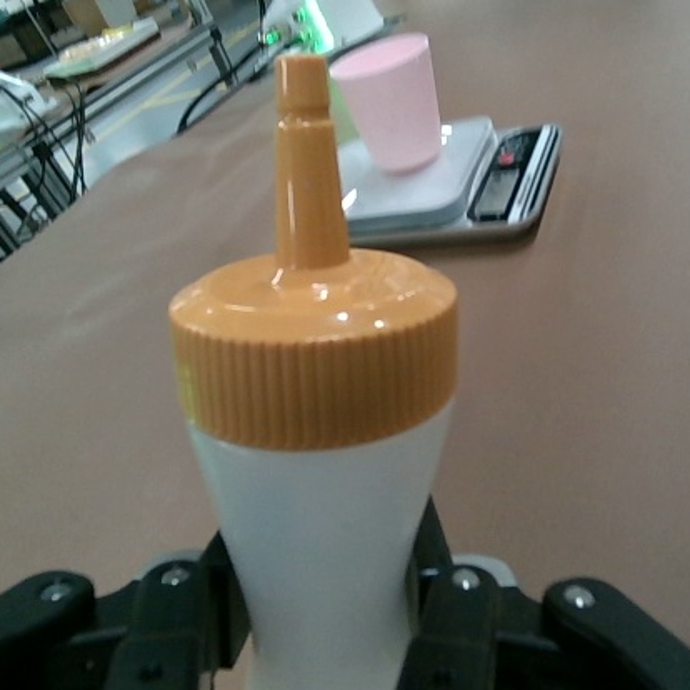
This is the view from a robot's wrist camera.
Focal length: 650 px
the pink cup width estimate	63 millimetres
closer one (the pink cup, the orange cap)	The orange cap
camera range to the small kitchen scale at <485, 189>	473 millimetres
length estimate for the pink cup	101 millimetres
